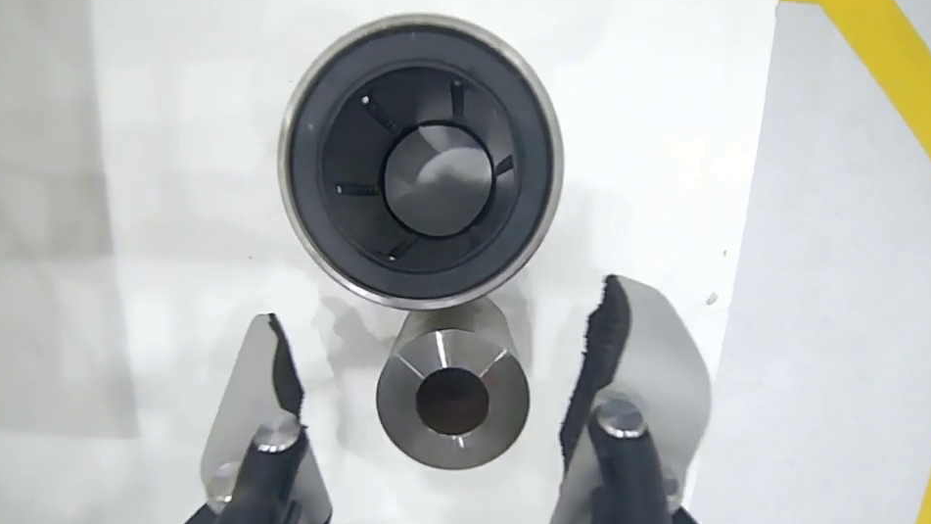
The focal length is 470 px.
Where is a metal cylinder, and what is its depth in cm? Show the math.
Pixel: (455, 400)
Edge pixels: (377, 403), (524, 374)
Apparent size = √((524 - 377)² + (403 - 374)²) = 150 px
Real size ≈ 3.6 cm
Depth = focal length · real size / apparent size = 470 · 3.6 / 150 = 11.3 cm
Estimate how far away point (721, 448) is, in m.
0.783
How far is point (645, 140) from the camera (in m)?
0.141
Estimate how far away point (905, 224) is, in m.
0.681
